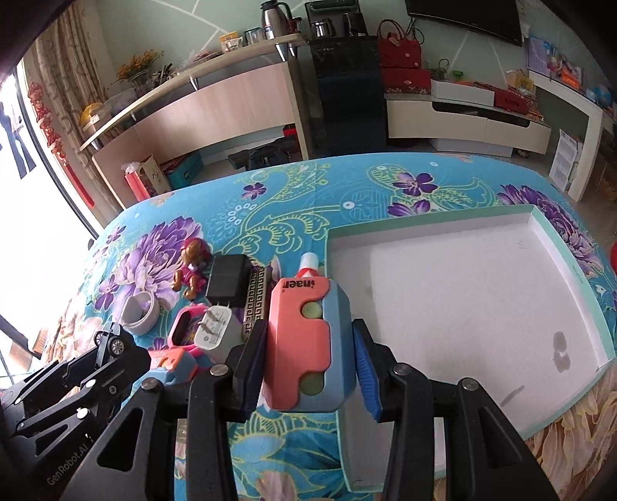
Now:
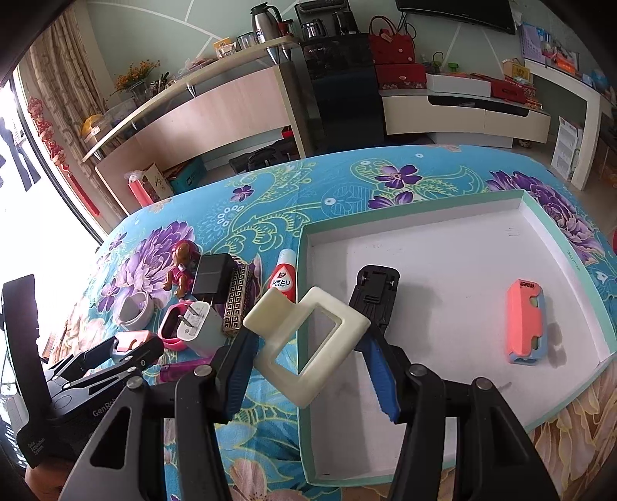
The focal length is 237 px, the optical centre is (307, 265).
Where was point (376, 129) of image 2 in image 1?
[379, 132]
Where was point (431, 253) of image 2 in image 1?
[451, 263]
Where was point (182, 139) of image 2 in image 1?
[181, 132]
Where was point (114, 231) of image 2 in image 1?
[111, 224]
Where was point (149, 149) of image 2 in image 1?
[148, 141]
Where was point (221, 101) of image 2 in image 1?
[224, 96]
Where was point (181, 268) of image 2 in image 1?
[192, 268]
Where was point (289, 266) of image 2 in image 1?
[313, 270]
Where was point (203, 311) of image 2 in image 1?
[223, 317]
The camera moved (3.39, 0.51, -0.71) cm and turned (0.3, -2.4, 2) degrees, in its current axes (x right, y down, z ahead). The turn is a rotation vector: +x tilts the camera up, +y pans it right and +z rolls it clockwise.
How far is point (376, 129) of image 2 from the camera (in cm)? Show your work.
Match in image 1: (379, 132)
Lens distortion: too large to triangulate
Depth by eye ≈ 106.9 cm
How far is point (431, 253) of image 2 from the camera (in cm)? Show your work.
Match in image 1: (451, 263)
Lens distortion: too large to triangulate
Depth by eye ≈ 21.4 cm
